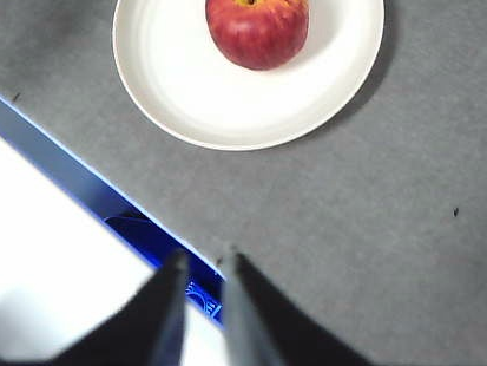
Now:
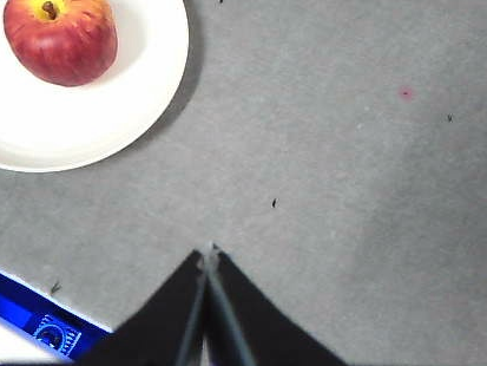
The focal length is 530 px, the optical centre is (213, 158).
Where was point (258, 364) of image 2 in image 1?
on the gripper
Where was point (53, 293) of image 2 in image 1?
[219, 264]
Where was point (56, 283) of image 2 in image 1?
[222, 256]
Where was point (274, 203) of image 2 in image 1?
[455, 212]
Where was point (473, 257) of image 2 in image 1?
out of view
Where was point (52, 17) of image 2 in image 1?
[251, 1]
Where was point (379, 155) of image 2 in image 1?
out of view
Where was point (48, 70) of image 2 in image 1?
[241, 53]
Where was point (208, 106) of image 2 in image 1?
[393, 102]
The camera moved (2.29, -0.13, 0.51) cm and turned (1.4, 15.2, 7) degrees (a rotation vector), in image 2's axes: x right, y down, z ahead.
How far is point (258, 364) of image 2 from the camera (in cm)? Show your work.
Same point in image 1: it moves with the camera, so can't triangulate
Estimated depth: about 8.0 cm
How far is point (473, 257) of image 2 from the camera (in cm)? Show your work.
Same point in image 1: out of view, so can't triangulate
Estimated depth: about 37.6 cm
